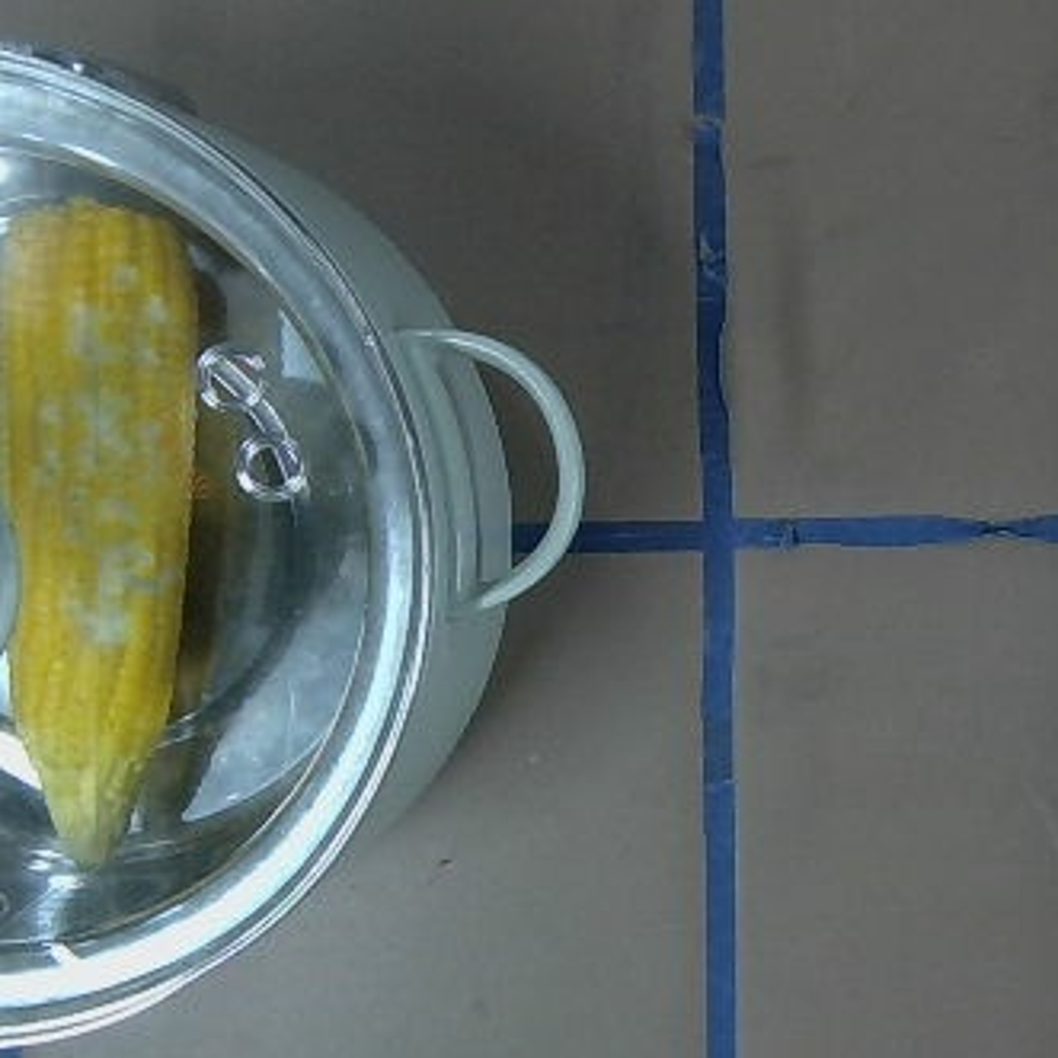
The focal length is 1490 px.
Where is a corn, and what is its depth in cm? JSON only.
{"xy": [97, 282], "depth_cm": 38.8}
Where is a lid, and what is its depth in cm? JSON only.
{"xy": [62, 522], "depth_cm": 39.2}
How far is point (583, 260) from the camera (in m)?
0.478
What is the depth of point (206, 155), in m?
0.346
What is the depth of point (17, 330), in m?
0.391
